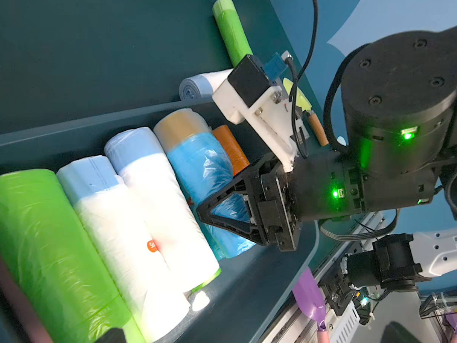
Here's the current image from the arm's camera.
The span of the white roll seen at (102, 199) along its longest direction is 140 millimetres.
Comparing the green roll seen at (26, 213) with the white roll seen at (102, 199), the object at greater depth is the white roll.
